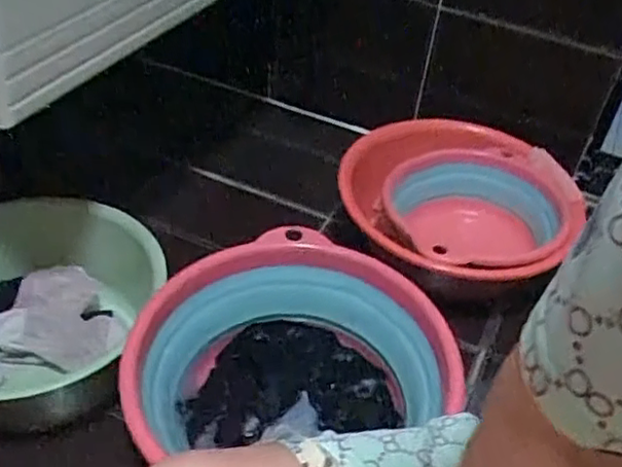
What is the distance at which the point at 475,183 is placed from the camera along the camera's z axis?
3.563ft

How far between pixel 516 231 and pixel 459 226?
0.093 metres

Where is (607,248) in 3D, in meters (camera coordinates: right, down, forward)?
(0.120, 0.006, 0.269)

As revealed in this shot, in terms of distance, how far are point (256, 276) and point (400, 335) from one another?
0.198 meters

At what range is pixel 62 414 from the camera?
81.9 centimetres

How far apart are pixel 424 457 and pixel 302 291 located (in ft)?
1.470

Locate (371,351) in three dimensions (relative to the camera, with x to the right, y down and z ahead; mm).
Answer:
(78, 151, 862)

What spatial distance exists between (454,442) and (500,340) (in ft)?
1.697

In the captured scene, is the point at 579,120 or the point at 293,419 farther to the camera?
the point at 579,120

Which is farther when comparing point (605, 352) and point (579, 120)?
point (579, 120)

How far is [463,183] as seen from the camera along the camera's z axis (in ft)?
3.561

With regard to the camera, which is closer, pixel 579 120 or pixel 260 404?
pixel 260 404

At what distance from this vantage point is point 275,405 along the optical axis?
816 millimetres

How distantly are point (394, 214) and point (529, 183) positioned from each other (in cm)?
22.9

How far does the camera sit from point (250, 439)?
2.523 feet

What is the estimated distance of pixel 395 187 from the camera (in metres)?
1.060

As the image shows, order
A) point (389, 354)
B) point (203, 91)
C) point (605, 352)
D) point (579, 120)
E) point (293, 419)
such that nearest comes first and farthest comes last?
point (605, 352)
point (293, 419)
point (389, 354)
point (203, 91)
point (579, 120)

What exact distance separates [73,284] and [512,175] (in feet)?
2.250

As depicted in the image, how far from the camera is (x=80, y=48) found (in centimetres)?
64.8

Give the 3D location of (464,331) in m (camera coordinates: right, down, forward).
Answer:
(0.217, 0.139, 0.948)

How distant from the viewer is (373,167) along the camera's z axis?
1052 mm

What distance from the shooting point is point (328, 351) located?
2.826ft

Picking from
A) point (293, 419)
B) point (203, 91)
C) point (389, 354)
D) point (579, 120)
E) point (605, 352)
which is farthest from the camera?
point (579, 120)
